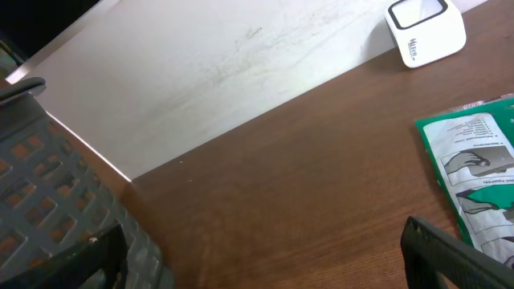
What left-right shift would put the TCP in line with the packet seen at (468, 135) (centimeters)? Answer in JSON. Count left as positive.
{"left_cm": -21.5}
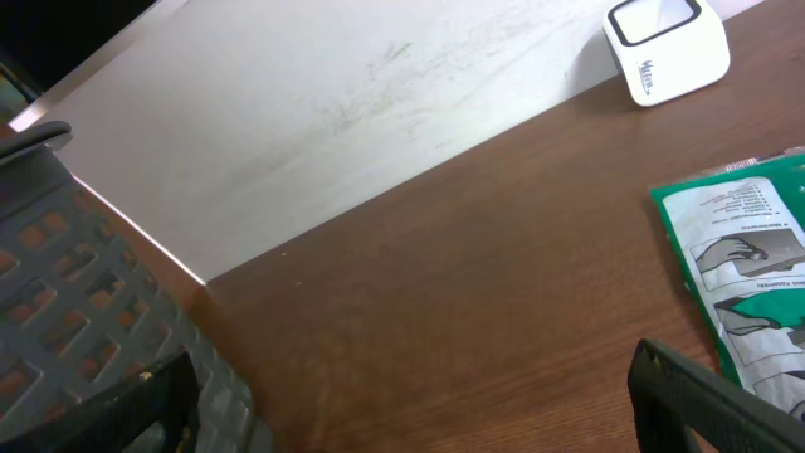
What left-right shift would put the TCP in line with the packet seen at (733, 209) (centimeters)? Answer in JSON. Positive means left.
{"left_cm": -21.7}
